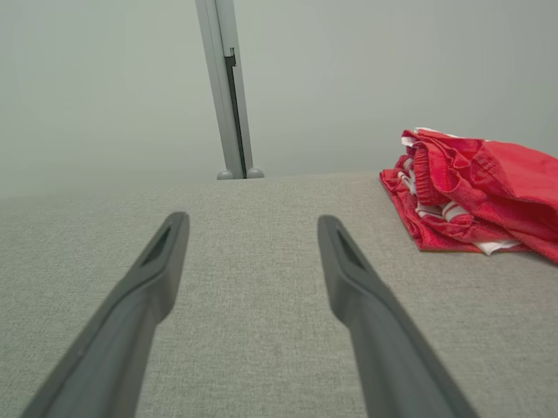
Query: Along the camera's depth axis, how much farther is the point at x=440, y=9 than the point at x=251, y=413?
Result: about 0.39 metres
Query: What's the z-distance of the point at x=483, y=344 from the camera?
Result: about 0.22 metres
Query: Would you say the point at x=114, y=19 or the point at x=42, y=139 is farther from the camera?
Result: the point at x=42, y=139
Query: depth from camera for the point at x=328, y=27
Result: about 0.60 metres
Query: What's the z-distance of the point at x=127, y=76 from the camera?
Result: about 0.66 metres
